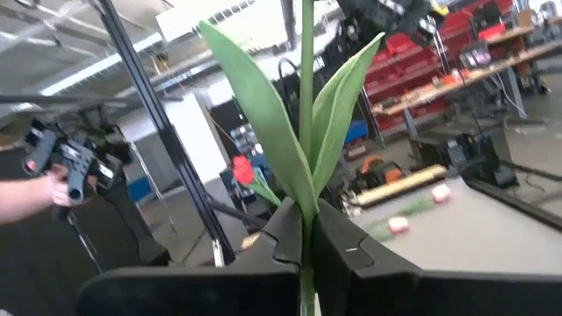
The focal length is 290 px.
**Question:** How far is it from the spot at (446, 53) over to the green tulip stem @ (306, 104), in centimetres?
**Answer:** approx 435.9 cm

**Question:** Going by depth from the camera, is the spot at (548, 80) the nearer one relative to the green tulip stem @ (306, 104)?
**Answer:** no

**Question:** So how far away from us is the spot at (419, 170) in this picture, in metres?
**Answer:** Roughly 2.220 m from the viewpoint.

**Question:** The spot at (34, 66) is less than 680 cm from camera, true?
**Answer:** yes

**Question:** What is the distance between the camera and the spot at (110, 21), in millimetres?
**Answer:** 749 mm.

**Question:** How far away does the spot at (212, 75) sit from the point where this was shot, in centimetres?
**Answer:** Close to 478.6 cm.

